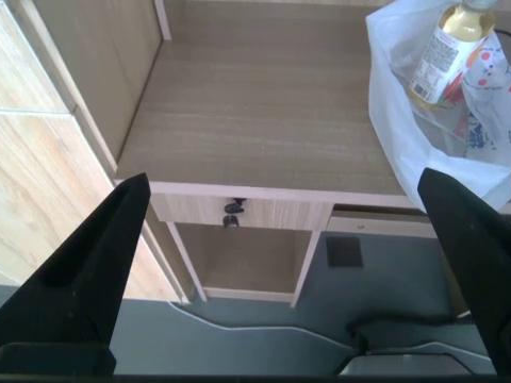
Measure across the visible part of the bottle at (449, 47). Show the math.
Real span ≈ 6.6 cm
Opposite edges: (431, 37), (473, 61)
Span in the image = √((473 − 431)² + (61 − 37)²) = 48 px
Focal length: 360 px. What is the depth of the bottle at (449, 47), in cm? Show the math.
Distance from the camera = focal length × real span ÷ span in the image = 360 × 6.6 ÷ 48 = 49.5 cm
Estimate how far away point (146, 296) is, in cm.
99.8
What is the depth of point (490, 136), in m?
0.489
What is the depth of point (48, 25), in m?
0.338
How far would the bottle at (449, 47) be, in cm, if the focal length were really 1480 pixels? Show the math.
Distance from the camera = focal length × real span ÷ span in the image = 1480 × 6.6 ÷ 48 = 203.5 cm
